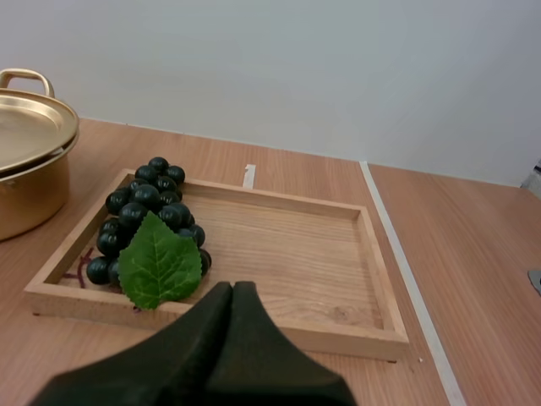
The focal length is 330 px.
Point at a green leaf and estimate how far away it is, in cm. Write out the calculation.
Location: (158, 262)
Opposite edges: (134, 304), (182, 236)
Size in the image = √((182 - 134)² + (304 - 236)²) = 83 px
Actual size ≈ 5.2 cm
Depth = focal length · actual size / size in the image = 330 · 5.2 / 83 = 20.7 cm
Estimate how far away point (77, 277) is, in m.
0.244
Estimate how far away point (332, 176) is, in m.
0.447
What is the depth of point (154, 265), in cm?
21.5
